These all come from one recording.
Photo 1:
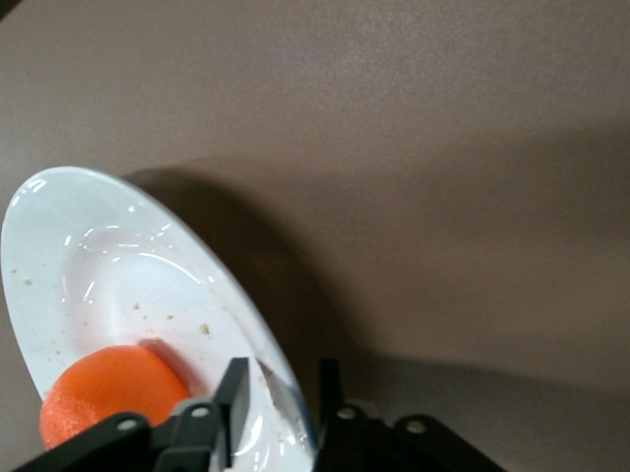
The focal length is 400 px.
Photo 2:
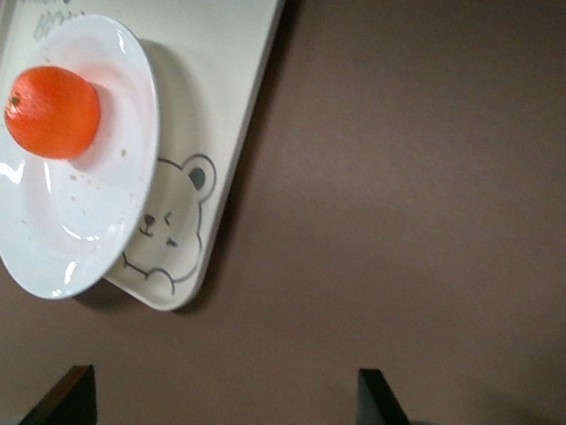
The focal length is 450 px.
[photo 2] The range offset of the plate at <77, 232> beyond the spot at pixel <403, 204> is 14 cm.
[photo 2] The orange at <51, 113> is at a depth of 33 cm.
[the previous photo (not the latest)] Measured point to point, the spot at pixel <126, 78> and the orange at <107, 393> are 14 cm apart.
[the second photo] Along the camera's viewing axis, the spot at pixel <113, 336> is 34 cm out.
